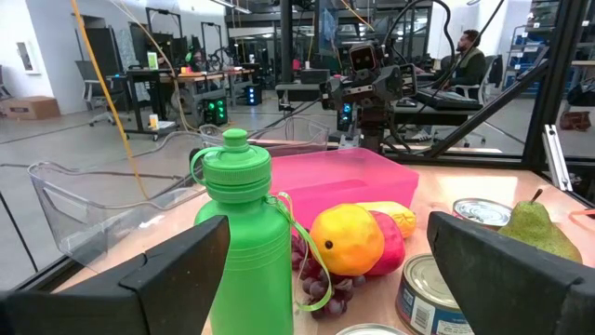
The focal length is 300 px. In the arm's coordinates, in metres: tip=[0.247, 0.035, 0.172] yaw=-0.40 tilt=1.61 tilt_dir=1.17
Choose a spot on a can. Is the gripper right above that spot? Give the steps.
Can: at (429, 310)
Where the gripper would land: below the picture
Offset right in the picture ≈ 0.098 m
Offset up in the picture ≈ 0.111 m
Picture right, in the arm's axes = (cos(yaw), sin(yaw)) = (cos(-0.40), sin(-0.40)) = (0.921, -0.389)
Picture up, in the arm's axes = (-sin(yaw), cos(yaw)) = (0.389, 0.921)
Move = offset right × picture right + offset up × picture up = 0.098 × (0.921, -0.389) + 0.111 × (0.389, 0.921) = (0.133, 0.064) m
Target = tip + move = (0.247, 0.035) + (0.133, 0.064) = (0.380, 0.099) m
Length of the move = √(0.133² + 0.064²) = 0.148 m
Lined up (within 0.02 m)? 0.148 ≥ 0.02, so no
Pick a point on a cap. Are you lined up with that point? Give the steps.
Cap: at (236, 162)
Where the gripper would land: below the picture
Offset right in the picture ≈ -0.052 m
Offset up in the picture ≈ 0.087 m
Picture right, in the arm's axes = (cos(yaw), sin(yaw)) = (cos(-0.40), sin(-0.40)) = (0.921, -0.389)
Picture up, in the arm's axes = (-sin(yaw), cos(yaw)) = (0.389, 0.921)
Move = offset right × picture right + offset up × picture up = -0.052 × (0.921, -0.389) + 0.087 × (0.389, 0.921) = (-0.014, 0.100) m
Target = tip + move = (0.247, 0.035) + (-0.014, 0.100) = (0.233, 0.135) m
Length of the move = √((-0.014)² + 0.100²) = 0.101 m
Lined up (within 0.02 m)? 0.101 ≥ 0.02, so no
